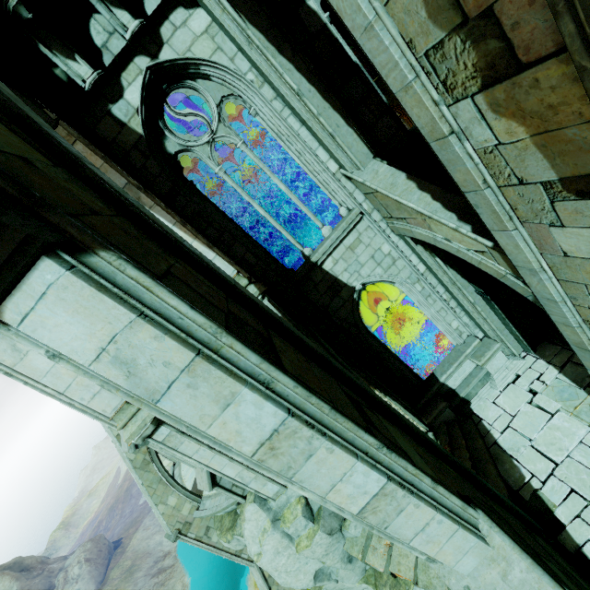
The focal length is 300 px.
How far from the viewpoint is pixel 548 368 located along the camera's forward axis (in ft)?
29.9

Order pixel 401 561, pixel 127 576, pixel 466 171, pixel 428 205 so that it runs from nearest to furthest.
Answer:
pixel 466 171 < pixel 428 205 < pixel 401 561 < pixel 127 576

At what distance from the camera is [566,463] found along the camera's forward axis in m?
7.54

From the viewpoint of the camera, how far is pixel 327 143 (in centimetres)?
693

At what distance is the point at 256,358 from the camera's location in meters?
2.27

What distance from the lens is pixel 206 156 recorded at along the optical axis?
6.96m

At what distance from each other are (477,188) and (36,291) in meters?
5.13

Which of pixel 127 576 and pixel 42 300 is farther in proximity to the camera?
pixel 127 576

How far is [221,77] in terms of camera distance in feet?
21.3

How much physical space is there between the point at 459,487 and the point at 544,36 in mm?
5330

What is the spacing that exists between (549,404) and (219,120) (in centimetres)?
1180

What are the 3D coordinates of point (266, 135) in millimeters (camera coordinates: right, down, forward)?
(-1010, -5748, 10602)

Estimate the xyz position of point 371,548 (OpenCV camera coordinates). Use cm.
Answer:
(222, 729, 850)

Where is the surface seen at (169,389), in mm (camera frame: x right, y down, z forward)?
(-844, 633, 1978)

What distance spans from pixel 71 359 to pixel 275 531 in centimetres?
943

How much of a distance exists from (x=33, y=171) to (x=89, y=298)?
1.29m

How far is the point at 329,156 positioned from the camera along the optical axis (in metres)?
7.29

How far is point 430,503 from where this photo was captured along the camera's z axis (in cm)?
301

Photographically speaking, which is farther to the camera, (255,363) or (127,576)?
(127,576)

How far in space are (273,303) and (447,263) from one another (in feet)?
17.0

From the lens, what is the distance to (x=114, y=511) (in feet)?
180

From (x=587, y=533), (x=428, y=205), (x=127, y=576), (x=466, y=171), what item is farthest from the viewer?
(x=127, y=576)
